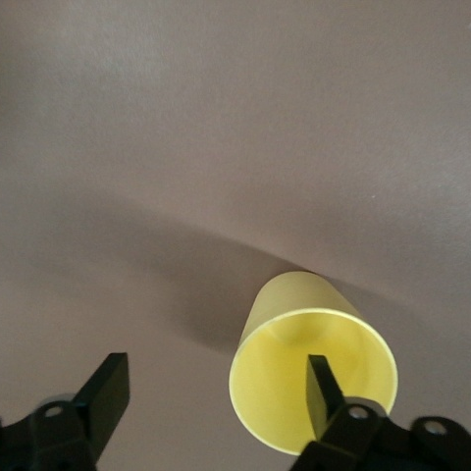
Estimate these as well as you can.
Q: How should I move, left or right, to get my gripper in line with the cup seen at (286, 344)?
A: That's right.
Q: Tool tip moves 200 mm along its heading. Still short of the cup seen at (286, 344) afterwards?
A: no
